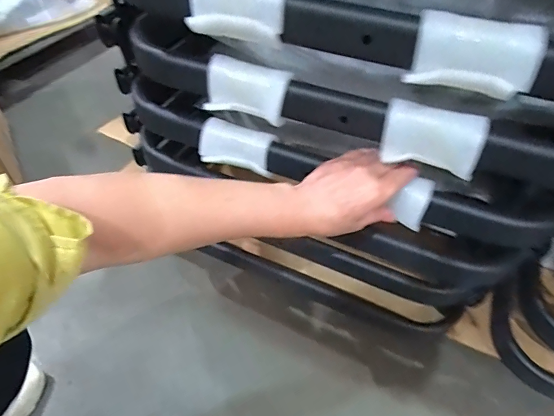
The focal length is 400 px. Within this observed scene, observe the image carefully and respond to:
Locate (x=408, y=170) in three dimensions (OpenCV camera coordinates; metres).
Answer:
(0.131, -0.037, 0.395)

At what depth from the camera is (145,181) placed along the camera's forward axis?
0.30 meters

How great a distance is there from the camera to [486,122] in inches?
13.03

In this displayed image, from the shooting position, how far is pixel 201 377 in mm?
677

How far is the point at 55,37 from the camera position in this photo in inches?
49.16

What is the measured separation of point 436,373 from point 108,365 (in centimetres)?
55.9

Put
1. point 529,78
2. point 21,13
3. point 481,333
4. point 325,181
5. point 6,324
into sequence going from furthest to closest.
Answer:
point 21,13 > point 481,333 > point 325,181 > point 529,78 > point 6,324

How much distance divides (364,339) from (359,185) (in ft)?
1.49

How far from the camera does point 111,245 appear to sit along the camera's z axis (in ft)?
0.92

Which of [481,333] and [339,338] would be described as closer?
[481,333]

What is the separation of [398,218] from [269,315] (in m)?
0.41

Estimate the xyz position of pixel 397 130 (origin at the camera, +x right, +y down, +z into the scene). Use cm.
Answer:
(10.6, -6.8, 35.1)

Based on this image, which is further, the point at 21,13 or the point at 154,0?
the point at 21,13

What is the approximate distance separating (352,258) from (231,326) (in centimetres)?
30.9

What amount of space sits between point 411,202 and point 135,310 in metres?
0.55

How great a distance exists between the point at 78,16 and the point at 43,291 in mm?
1374

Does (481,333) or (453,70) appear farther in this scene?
(481,333)

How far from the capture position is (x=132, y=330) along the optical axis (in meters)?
0.71

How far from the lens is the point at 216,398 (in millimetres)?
655

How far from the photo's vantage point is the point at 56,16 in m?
1.26

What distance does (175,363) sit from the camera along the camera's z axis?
27.14 inches

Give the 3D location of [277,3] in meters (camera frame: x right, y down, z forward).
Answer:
(0.000, -0.160, 0.311)

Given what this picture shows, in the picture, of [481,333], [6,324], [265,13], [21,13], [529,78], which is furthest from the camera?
[21,13]
